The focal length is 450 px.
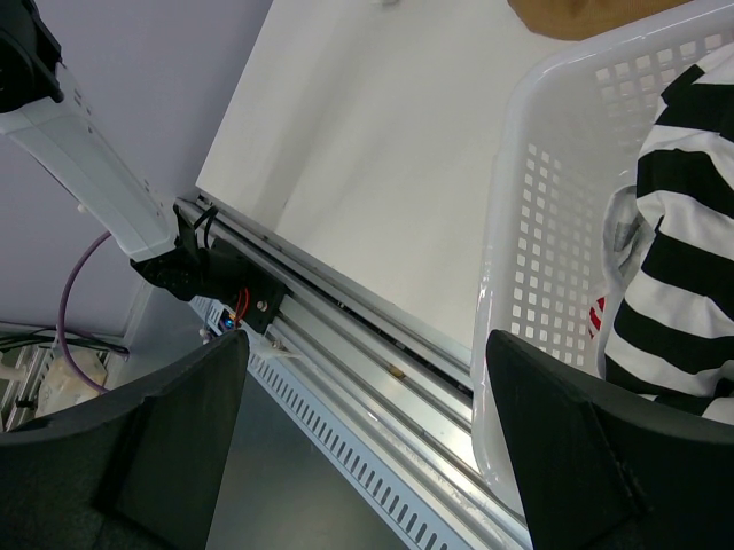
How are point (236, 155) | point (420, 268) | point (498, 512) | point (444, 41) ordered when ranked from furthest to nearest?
1. point (236, 155)
2. point (444, 41)
3. point (420, 268)
4. point (498, 512)

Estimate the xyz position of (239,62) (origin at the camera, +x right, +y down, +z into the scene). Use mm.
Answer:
(-239, -393, 805)

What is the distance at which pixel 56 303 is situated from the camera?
0.763 meters

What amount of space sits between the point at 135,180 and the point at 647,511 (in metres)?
0.463

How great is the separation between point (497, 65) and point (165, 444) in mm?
439

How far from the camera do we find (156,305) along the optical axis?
78.9 centimetres

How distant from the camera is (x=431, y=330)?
40.7 centimetres

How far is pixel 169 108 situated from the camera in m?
0.760

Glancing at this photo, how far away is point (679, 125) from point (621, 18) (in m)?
0.181

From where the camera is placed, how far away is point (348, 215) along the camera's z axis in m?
0.513

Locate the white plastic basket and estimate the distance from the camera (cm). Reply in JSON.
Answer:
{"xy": [551, 229], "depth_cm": 28.7}

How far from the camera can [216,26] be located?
29.84 inches

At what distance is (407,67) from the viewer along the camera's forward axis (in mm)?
503

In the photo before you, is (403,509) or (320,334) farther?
(320,334)

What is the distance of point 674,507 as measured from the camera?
60 millimetres

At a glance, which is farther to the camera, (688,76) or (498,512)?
(498,512)

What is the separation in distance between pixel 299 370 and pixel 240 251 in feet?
0.725

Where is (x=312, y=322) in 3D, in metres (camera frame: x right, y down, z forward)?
(-0.067, 0.048, 0.509)
